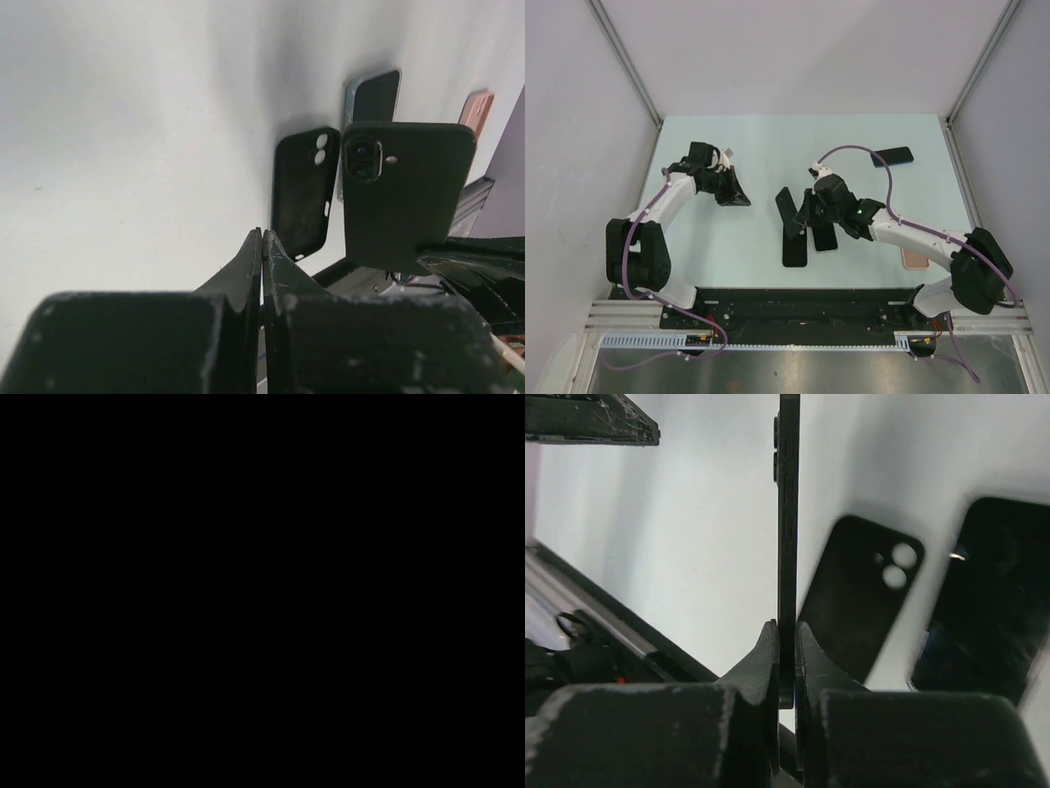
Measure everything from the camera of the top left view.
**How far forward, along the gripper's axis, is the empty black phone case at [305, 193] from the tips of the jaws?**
133 mm forward.

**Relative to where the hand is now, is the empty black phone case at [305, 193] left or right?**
My answer: right.

